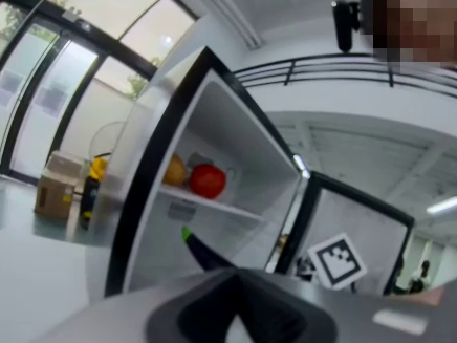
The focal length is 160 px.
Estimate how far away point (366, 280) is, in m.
0.36
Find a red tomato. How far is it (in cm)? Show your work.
Pixel: (208, 180)
Opposite edges: (191, 175), (225, 186)
Apparent size = sqrt((225 - 191)^2 + (186 - 175)^2) = 36 px
Actual size ≈ 7.3 cm
Distance from the camera = focal length * actual size / apparent size = 160 * 7.3 / 36 = 32.4 cm
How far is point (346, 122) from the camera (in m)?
1.52
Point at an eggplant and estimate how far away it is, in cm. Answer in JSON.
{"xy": [210, 260], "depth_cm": 24.1}
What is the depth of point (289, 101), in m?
1.89
